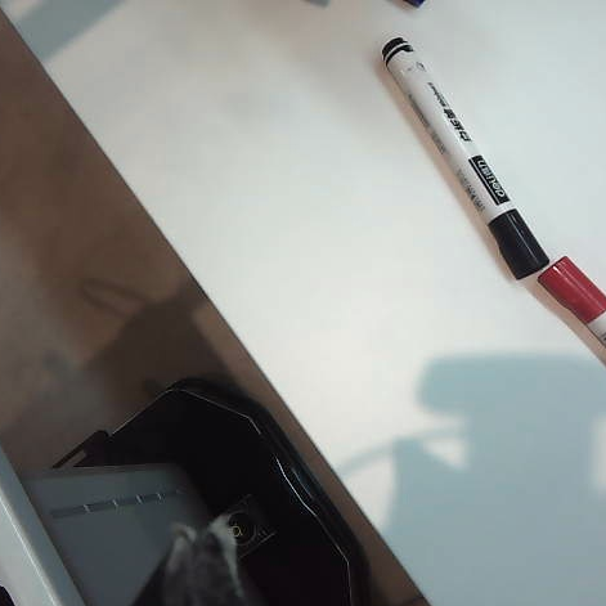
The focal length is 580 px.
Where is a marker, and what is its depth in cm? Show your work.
Pixel: (521, 251)
Edges: (390, 42), (534, 272)
Size in the image = √((534 − 390)² + (272 − 42)²) = 271 px
Actual size ≈ 14.5 cm
Distance = focal length × actual size ÷ size in the image = 580 × 14.5 ÷ 271 = 31.0 cm
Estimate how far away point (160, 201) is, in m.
0.360
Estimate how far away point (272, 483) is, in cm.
97.8
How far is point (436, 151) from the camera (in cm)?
31.4
